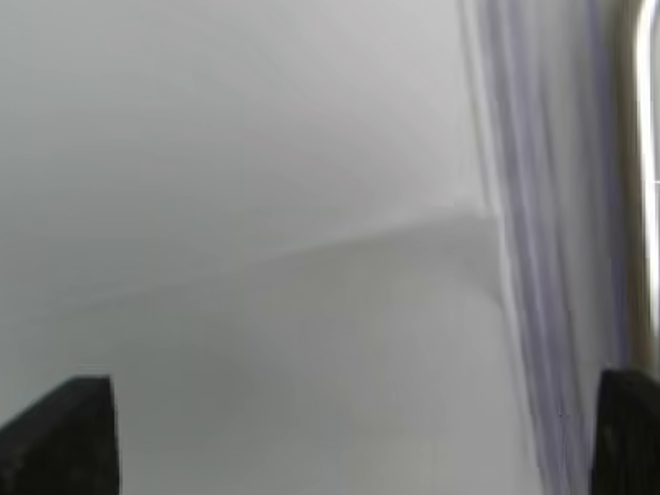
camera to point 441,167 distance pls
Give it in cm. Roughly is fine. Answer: 17
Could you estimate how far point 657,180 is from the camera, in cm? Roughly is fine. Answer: 18
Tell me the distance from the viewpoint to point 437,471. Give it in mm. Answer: 198
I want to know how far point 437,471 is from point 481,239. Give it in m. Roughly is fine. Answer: 0.06
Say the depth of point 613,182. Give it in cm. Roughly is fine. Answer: 18
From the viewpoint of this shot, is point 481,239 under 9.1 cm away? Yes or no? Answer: no
